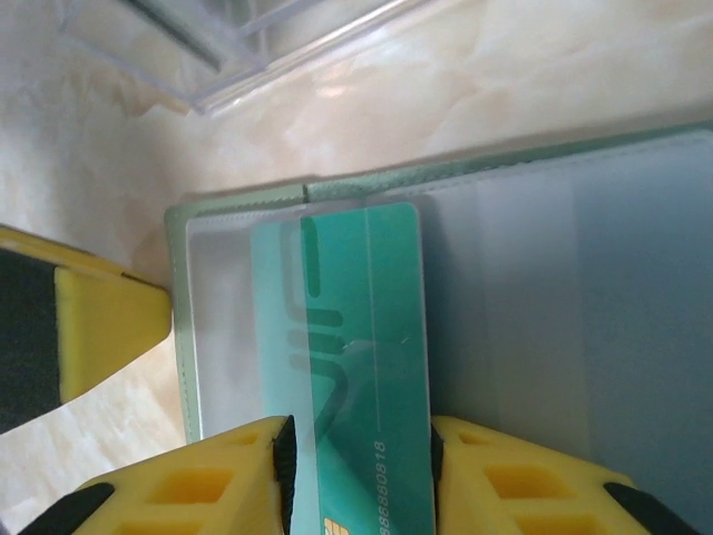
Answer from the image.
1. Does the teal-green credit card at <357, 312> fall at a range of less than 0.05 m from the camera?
No.
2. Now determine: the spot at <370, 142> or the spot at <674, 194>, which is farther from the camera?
The spot at <370, 142>.
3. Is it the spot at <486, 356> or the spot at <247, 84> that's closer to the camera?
The spot at <486, 356>.
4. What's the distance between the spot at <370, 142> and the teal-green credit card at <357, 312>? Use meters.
0.041 m.
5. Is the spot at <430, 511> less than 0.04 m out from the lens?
No.
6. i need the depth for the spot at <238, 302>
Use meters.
0.131 m.
